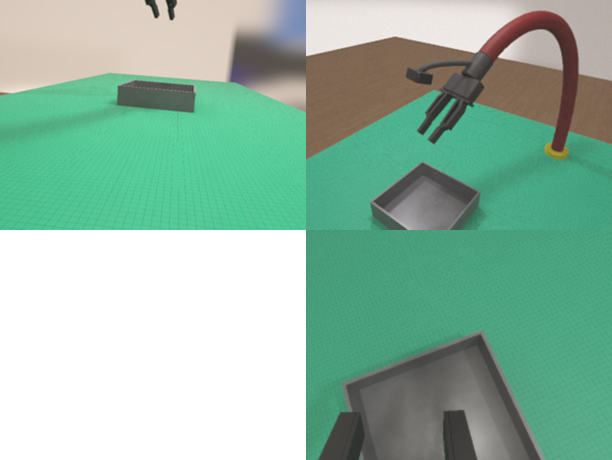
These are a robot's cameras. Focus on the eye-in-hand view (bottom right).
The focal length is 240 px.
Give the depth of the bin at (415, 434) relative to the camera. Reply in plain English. I'd say 36.6cm.
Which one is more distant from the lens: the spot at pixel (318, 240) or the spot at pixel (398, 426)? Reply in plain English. Looks like the spot at pixel (318, 240).
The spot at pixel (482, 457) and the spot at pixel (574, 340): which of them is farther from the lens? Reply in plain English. The spot at pixel (574, 340), by depth.
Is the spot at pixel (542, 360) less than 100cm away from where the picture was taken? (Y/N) Y
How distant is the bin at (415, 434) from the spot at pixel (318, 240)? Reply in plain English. Around 45.1cm, point to point.
